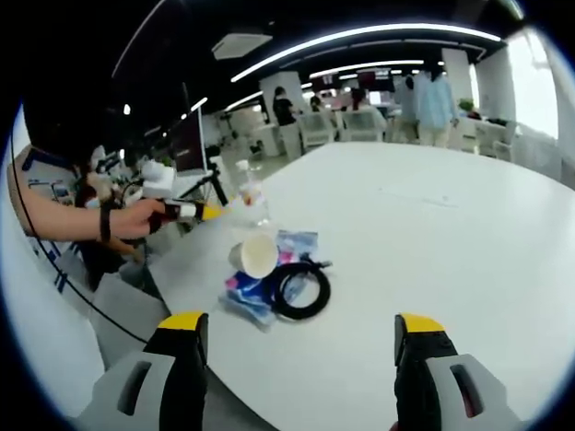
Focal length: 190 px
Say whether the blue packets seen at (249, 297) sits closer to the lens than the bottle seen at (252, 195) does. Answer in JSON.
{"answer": true}

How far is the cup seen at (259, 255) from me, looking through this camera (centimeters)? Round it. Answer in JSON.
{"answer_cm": 31}

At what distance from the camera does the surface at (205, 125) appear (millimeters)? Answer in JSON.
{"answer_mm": 4461}

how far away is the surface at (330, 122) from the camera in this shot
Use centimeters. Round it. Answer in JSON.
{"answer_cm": 266}

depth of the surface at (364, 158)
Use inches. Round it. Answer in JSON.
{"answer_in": 31}

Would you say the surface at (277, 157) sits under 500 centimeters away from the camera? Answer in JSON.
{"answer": true}

